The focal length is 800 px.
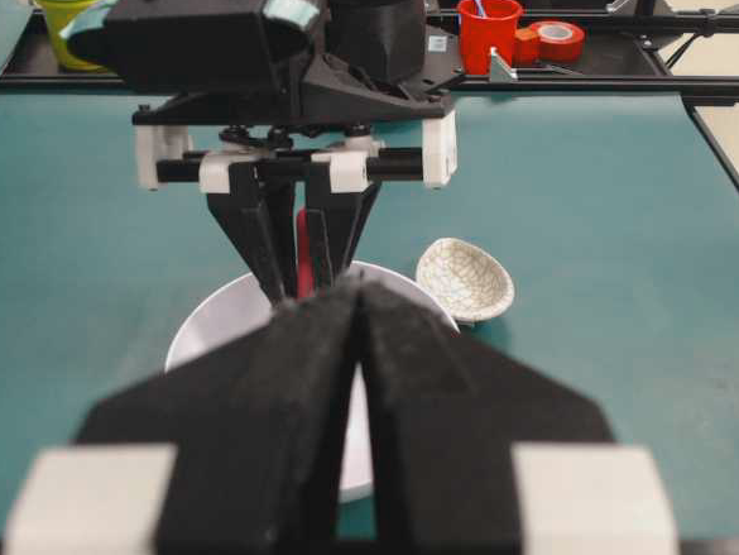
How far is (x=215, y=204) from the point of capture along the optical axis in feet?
1.04

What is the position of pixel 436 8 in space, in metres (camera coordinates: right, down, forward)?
(0.072, -0.289, 0.860)

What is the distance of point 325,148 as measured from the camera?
320 mm

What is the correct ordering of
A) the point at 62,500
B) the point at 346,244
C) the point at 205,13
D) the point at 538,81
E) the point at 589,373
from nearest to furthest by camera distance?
the point at 62,500 < the point at 205,13 < the point at 346,244 < the point at 589,373 < the point at 538,81

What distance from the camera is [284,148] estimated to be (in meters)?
0.33

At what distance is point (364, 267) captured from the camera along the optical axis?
0.48 meters

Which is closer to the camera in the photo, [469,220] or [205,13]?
[205,13]

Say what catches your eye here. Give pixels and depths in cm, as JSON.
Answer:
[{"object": "bowl", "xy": [211, 328], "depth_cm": 44.2}, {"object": "red cup", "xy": [488, 29], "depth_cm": 73.1}, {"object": "small speckled off-white dish", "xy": [468, 278], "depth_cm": 50.9}, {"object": "tape roll", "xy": [557, 38], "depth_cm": 77.0}]

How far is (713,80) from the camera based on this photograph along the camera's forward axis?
0.75 m

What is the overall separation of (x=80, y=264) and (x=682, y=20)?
0.69 m

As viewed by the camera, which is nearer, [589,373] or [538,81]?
[589,373]

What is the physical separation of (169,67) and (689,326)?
0.37 m

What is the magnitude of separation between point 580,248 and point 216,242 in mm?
250

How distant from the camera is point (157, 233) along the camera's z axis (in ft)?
1.83

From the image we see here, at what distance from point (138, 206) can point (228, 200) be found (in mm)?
287

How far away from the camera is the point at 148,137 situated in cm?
31.7

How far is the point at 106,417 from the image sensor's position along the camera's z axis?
64 millimetres

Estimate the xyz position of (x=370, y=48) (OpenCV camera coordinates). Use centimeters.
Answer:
(0.1, -20.1, 70.4)
